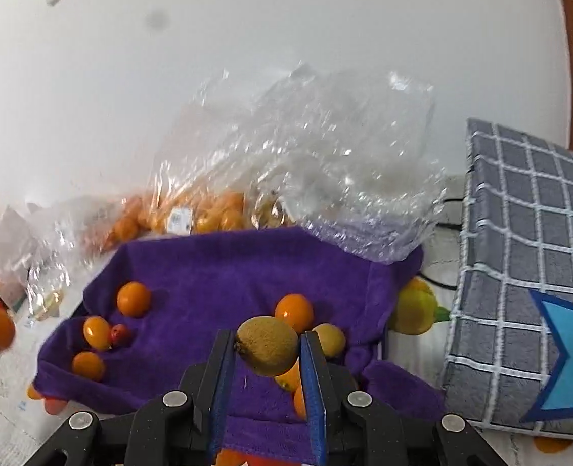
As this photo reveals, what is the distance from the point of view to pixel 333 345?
21.0 cm

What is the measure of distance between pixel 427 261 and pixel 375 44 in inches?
11.75

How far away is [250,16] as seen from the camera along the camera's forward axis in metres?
0.364

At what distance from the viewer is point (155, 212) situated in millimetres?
463

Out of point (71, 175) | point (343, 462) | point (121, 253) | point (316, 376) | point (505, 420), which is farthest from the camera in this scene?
point (71, 175)

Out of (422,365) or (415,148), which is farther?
(415,148)

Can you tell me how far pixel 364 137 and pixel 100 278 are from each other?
34.5 centimetres

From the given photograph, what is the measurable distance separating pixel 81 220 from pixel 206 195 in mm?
214

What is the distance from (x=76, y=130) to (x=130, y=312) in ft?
1.442

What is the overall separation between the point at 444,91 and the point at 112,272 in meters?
0.520

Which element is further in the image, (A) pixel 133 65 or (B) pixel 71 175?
(B) pixel 71 175

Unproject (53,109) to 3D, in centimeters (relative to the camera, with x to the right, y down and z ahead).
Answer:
(-47.3, -27.2, 47.6)

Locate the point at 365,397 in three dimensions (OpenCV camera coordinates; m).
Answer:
(0.023, 0.046, 0.077)

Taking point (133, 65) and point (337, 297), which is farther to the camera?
point (133, 65)

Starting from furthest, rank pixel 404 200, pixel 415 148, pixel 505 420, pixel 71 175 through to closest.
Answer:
pixel 71 175, pixel 404 200, pixel 415 148, pixel 505 420

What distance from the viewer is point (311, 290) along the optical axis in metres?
0.289

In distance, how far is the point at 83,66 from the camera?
1.379ft

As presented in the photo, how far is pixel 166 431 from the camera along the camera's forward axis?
0.059 metres

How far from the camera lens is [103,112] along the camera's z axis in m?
0.474

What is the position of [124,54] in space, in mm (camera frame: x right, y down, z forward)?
(-263, -307, 408)

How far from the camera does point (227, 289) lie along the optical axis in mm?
315

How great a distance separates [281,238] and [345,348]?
141mm

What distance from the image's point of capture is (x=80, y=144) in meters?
0.518
